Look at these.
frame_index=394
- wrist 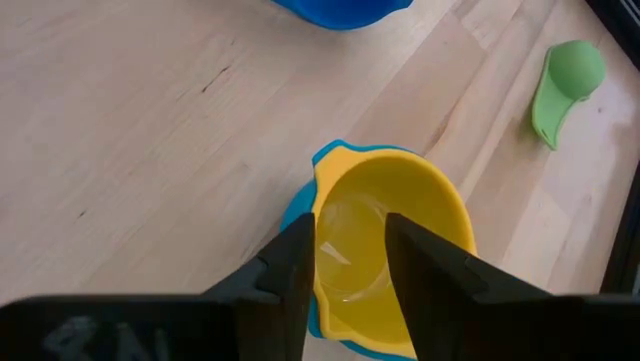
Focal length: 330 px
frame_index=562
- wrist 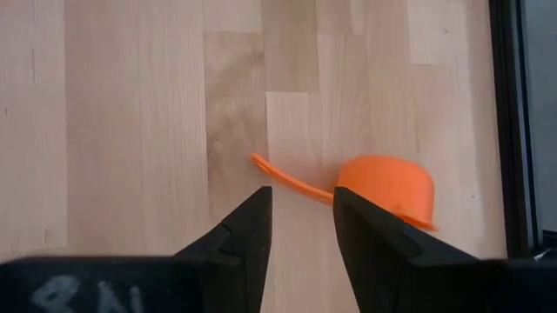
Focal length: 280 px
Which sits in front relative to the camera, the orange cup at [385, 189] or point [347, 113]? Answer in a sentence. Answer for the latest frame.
In the depth comparison of the orange cup at [385, 189] and point [347, 113], the closer one is the orange cup at [385, 189].
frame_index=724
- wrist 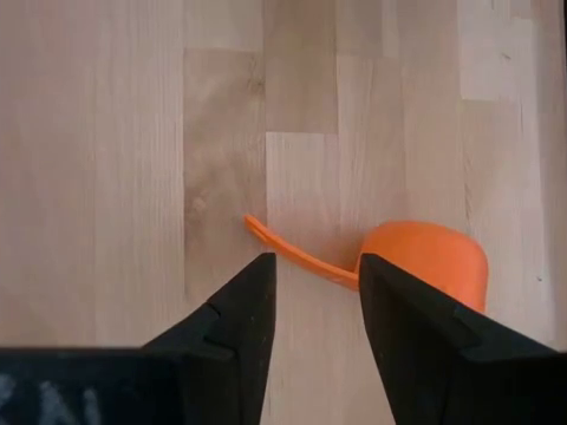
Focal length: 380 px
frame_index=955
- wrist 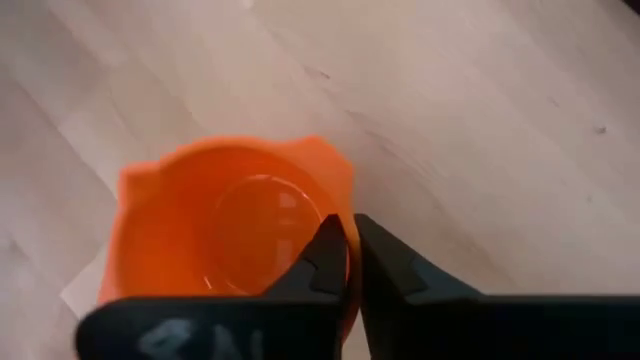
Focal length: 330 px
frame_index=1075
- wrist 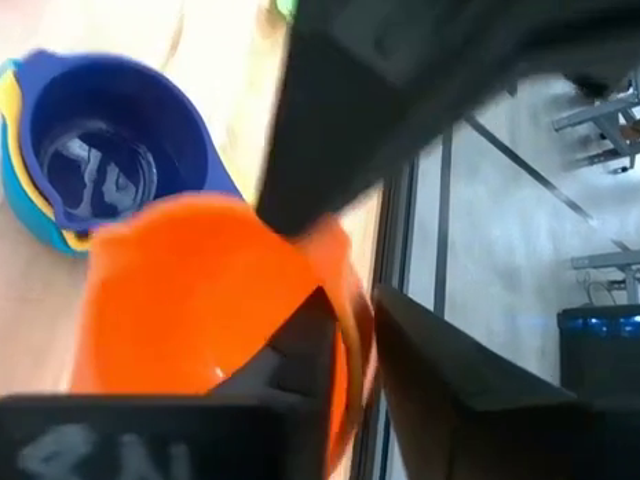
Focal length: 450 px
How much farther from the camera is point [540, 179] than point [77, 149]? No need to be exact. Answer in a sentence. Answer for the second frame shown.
Relative to point [77, 149], point [540, 179] is further back by 8 centimetres.
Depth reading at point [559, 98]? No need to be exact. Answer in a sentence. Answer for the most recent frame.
The scene depth at point [559, 98] is 323 centimetres.
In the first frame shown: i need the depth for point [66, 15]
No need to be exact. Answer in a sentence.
Point [66, 15] lies at roughly 15 centimetres from the camera.
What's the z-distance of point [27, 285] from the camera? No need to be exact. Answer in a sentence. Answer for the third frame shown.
From the lens, point [27, 285] is about 19 centimetres away.
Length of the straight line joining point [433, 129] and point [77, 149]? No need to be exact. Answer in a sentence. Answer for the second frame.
Point [433, 129] and point [77, 149] sit about 29 centimetres from each other.
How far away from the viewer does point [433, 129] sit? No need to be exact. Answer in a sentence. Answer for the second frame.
In camera coordinates, point [433, 129] has a depth of 26 centimetres.
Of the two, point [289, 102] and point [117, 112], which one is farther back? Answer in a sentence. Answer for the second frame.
Looking at point [289, 102] and point [117, 112], the one further back is point [289, 102].
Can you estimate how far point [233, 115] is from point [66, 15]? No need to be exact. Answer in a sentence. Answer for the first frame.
Point [66, 15] and point [233, 115] sit about 9 centimetres from each other.
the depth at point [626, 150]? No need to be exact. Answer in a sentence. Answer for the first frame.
The photo places point [626, 150] at a depth of 31 centimetres.
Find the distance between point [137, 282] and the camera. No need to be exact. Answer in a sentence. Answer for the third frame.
The scene depth at point [137, 282] is 20 centimetres.
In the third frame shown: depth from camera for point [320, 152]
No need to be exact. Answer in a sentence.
From where the picture was taken, point [320, 152] is about 23 centimetres away.
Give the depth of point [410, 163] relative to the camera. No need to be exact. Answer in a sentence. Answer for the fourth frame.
Along the camera's viewing axis, point [410, 163] is 12 centimetres out.
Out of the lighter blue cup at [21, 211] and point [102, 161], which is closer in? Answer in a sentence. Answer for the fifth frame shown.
Measured from the camera, the closer of the lighter blue cup at [21, 211] and point [102, 161] is the lighter blue cup at [21, 211].
